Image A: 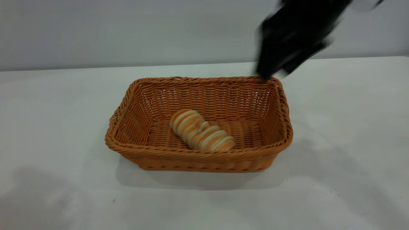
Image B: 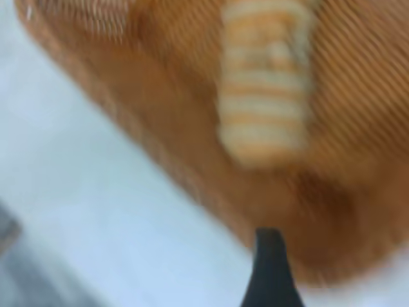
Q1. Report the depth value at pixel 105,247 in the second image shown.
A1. approximately 0.358 metres

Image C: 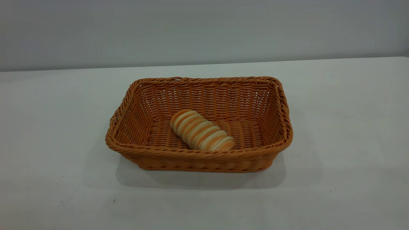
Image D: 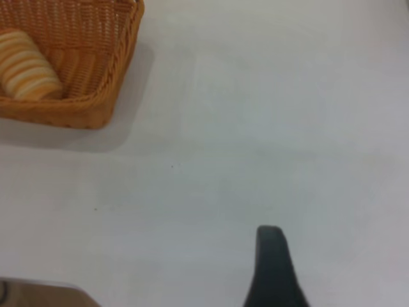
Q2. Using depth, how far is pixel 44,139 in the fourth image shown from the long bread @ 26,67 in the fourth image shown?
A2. approximately 0.092 metres

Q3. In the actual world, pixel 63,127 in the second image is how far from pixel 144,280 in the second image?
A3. approximately 0.156 metres

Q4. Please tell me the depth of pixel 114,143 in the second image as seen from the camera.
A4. approximately 0.344 metres

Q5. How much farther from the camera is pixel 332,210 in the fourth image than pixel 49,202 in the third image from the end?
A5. 0.090 metres

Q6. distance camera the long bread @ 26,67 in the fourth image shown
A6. approximately 0.483 metres

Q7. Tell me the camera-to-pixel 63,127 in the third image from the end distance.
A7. approximately 0.357 metres

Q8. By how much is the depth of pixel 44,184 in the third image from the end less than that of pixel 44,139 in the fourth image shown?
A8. 0.135 metres

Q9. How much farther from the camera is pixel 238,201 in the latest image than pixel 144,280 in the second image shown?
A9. 0.115 metres

